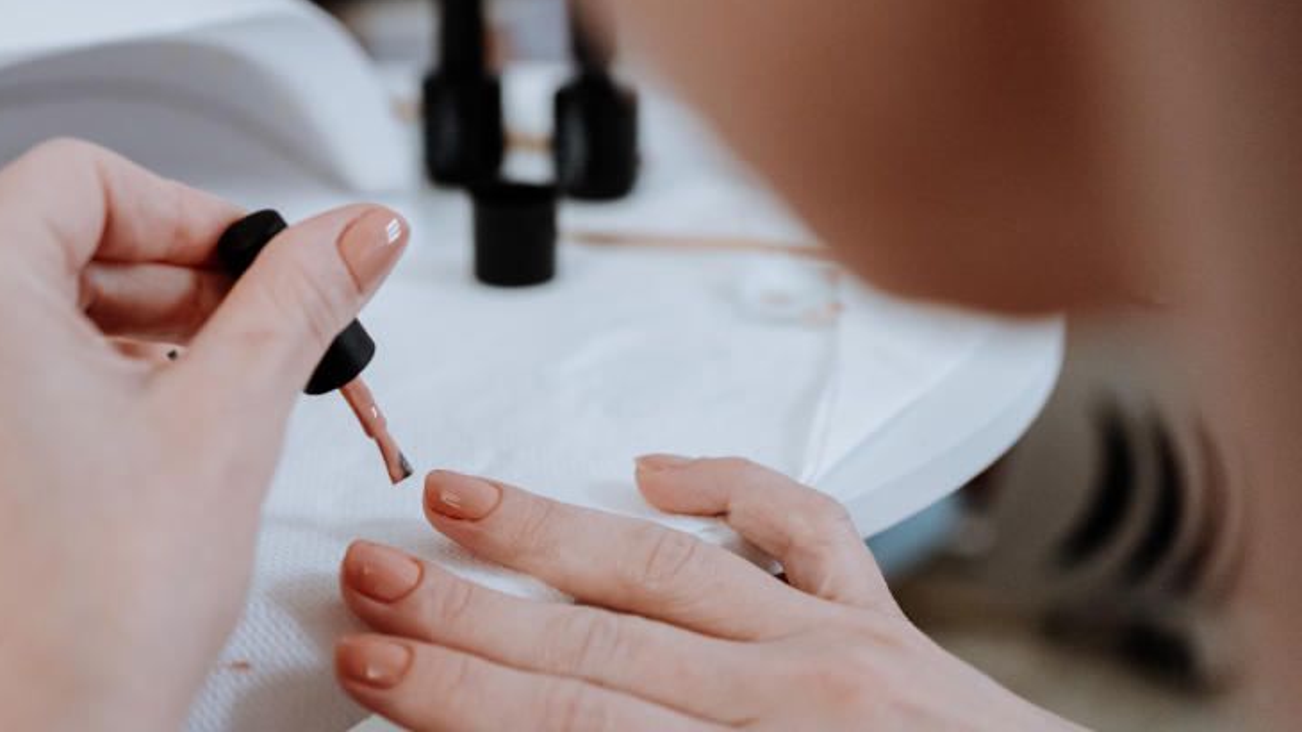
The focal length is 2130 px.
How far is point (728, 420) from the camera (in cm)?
48.7
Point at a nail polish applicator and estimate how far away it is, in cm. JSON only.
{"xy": [337, 352], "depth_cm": 42.5}
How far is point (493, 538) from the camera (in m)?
0.425
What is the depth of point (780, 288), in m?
0.558
